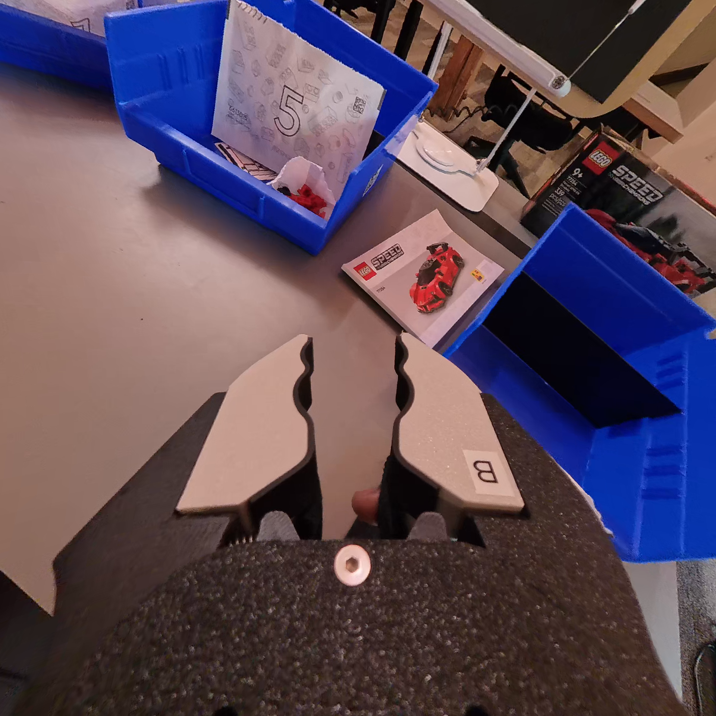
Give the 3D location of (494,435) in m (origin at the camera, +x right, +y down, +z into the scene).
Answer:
(0.036, 0.020, 0.079)

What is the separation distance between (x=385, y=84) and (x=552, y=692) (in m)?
0.54

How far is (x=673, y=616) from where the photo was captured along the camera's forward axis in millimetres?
265

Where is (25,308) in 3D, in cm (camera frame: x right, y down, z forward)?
(-23.1, -3.4, 20.9)

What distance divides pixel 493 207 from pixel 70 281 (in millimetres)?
556

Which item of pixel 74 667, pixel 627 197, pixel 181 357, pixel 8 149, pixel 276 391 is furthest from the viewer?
pixel 627 197

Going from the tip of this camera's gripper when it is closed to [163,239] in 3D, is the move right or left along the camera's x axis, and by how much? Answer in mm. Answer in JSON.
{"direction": "left", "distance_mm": 173}

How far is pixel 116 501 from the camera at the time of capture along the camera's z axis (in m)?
0.06

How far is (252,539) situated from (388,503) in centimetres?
16.4

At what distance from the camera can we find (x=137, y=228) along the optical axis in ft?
0.87

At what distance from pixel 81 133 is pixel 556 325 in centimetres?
50.5

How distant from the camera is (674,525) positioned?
0.704 feet

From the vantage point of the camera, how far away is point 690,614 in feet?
3.52

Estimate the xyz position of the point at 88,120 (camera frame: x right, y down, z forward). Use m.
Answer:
(-0.270, -0.239, 0.302)

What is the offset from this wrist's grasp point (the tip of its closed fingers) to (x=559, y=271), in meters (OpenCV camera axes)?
(0.265, -0.104, 0.248)

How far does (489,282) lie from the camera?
15.40 inches

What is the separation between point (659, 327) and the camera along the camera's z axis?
36.3 cm

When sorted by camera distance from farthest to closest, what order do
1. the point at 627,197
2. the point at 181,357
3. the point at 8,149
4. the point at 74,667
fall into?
the point at 627,197 → the point at 8,149 → the point at 181,357 → the point at 74,667

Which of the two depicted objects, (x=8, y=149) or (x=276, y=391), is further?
(x=8, y=149)

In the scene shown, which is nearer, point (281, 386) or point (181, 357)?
point (281, 386)

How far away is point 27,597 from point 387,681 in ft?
0.78

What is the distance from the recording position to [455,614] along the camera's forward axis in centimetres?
4.5

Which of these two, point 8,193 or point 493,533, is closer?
point 493,533

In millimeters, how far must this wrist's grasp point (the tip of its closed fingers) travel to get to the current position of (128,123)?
301

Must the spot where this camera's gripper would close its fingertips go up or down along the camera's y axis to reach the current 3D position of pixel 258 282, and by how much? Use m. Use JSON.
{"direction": "up", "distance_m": 0.062}

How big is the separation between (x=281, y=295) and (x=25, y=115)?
28.9 cm

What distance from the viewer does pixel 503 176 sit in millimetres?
2191
